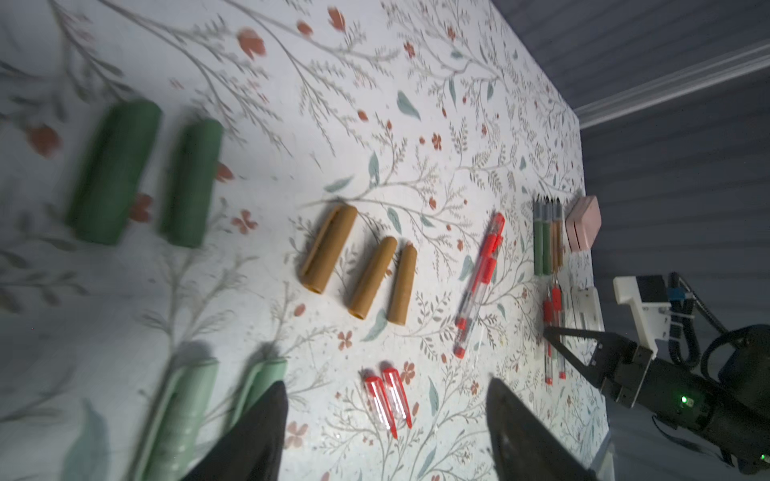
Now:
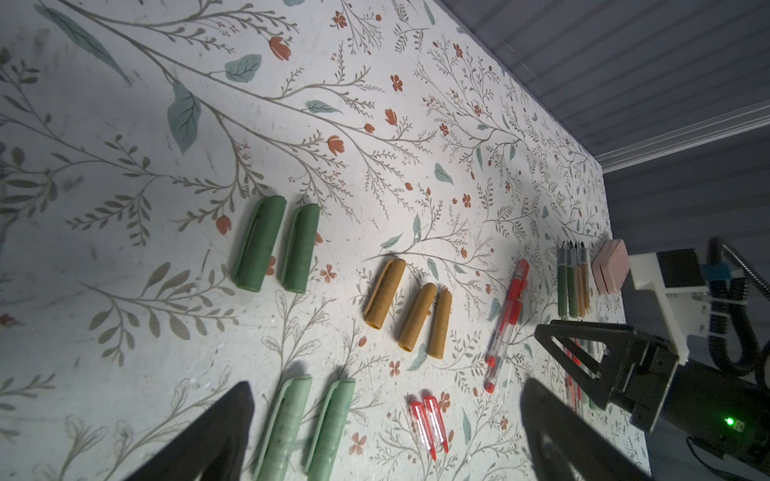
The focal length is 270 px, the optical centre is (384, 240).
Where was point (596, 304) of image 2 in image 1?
[568, 261]
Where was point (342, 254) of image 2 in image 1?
[266, 197]
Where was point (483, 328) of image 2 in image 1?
[453, 288]
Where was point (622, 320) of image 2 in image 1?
[590, 278]
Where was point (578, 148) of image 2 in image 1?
[557, 97]
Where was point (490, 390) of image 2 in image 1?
[460, 355]
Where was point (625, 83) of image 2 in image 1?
[612, 19]
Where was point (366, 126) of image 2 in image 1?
[299, 25]
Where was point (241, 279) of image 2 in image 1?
[80, 225]
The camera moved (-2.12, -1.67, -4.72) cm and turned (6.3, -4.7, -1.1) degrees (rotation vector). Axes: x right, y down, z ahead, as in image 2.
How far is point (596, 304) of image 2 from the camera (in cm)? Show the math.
Same point in image 1: (568, 261)
Lens distortion: small
Corrected for the turn = (568, 261) rotated by (-6.3, 4.7, 1.1) degrees = (605, 298)
Parallax in x = 605 − 596 = 9 px, too small to triangulate
Depth ≈ 53.0 cm
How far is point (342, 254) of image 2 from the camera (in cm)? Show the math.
Same point in image 1: (266, 197)
Lens distortion: small
Corrected for the turn = (266, 197) rotated by (-6.3, 4.7, 1.1) degrees = (293, 226)
Parallax in x = 293 − 342 = -49 px
Pixels from centre = 293 − 384 = -91 px
Depth = (focal length × move right − pixels from centre × move ahead) ÷ parallax = (270 × (-2.12) − (-91) × (-4.72)) ÷ (-49) = (-572.4 − 429.52) ÷ (-49) = -1001.92 ÷ (-49) = 20.4 cm
